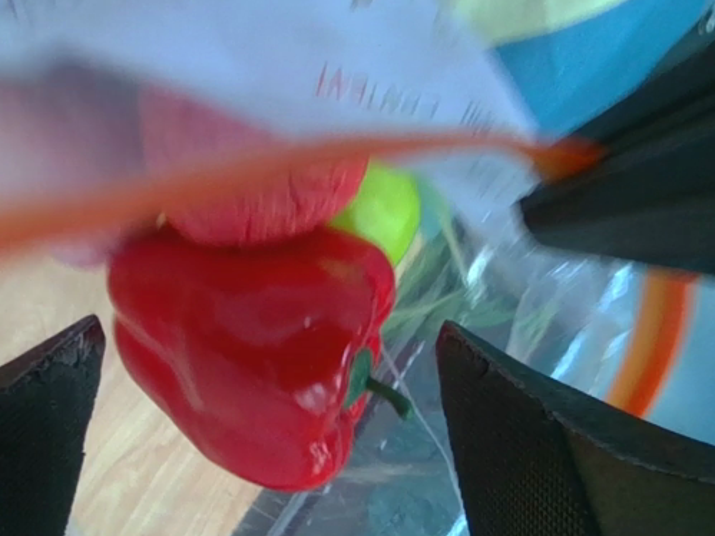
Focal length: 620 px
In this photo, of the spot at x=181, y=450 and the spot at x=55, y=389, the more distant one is the spot at x=181, y=450.
